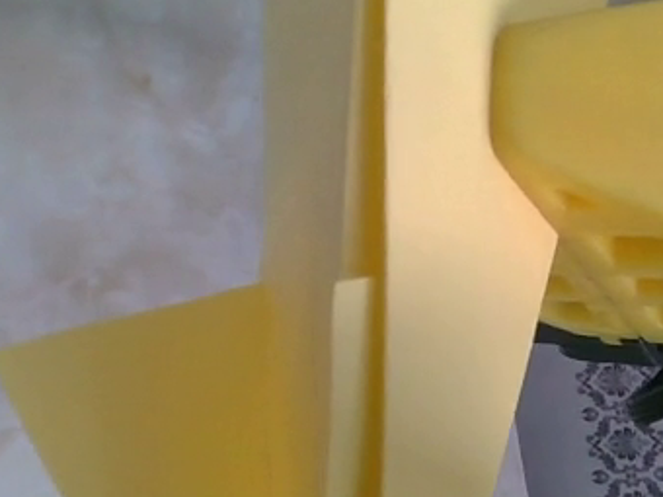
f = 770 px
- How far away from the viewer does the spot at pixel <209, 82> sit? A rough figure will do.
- approx. 341 mm
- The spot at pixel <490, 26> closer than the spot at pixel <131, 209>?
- yes
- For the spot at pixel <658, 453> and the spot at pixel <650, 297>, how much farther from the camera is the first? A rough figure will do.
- approx. 558 mm
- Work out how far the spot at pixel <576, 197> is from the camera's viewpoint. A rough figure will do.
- approx. 81 mm
